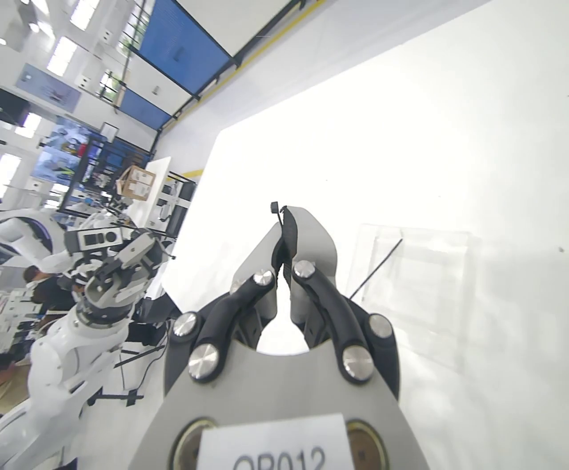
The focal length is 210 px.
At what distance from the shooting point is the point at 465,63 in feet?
0.778

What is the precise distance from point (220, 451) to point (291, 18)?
9.015 ft

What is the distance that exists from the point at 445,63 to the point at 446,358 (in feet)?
1.105

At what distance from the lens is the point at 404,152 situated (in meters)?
0.257

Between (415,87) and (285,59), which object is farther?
(285,59)

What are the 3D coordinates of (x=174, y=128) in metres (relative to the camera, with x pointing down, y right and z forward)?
(-1.906, -2.206, 3.893)

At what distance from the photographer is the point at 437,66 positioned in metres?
0.259

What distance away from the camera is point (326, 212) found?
31.2 centimetres

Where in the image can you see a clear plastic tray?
(427, 285)

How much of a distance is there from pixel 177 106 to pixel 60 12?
98.06 inches

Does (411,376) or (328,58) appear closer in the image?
(411,376)

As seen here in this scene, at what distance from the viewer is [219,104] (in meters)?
2.621

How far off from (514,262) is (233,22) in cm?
298.5

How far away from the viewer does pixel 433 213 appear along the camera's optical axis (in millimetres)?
219

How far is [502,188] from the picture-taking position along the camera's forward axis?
0.616ft

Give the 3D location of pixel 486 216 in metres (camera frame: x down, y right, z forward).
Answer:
(-0.009, 0.188, 0.190)

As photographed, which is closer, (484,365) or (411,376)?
(484,365)

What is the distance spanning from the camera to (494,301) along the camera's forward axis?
6.72 inches

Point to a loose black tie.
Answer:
[375,269]
